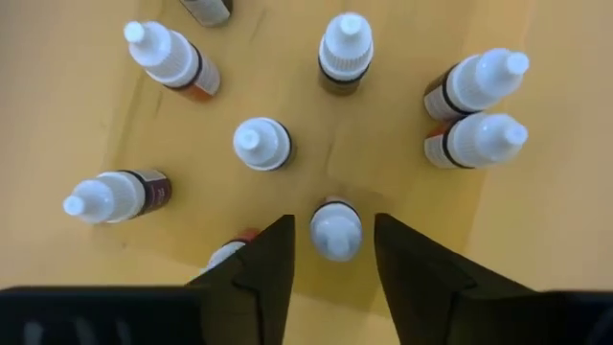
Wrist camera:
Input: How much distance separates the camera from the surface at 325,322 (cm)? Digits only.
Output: 13.4
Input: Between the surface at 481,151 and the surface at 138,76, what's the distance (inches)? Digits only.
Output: 5.5
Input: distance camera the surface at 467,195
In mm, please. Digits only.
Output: 129
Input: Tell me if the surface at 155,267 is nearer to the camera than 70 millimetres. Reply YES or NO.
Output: NO
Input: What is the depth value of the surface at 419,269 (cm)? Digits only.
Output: 7.1
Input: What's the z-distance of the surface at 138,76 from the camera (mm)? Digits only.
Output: 136
